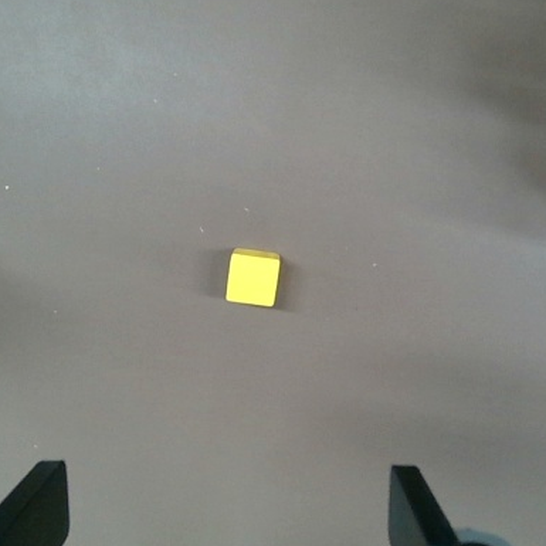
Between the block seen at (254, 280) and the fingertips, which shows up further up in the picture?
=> the block seen at (254, 280)
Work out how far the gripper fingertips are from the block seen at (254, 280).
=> ~15.7 in
